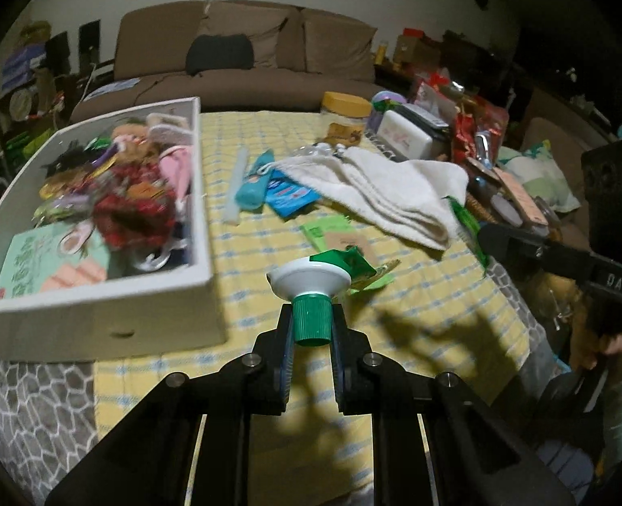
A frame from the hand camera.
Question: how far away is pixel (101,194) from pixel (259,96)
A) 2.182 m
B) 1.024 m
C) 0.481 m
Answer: B

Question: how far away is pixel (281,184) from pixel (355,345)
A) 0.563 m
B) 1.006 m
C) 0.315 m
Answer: C

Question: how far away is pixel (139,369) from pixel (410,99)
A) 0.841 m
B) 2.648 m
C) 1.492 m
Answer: A

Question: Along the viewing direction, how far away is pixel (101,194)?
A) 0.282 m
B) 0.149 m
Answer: B

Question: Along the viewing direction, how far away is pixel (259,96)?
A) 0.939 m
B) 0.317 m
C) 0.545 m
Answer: A

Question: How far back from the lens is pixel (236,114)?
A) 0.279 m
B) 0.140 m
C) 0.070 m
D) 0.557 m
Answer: D

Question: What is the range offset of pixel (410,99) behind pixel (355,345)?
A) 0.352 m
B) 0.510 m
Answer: B

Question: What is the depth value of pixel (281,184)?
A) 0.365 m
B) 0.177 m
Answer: A

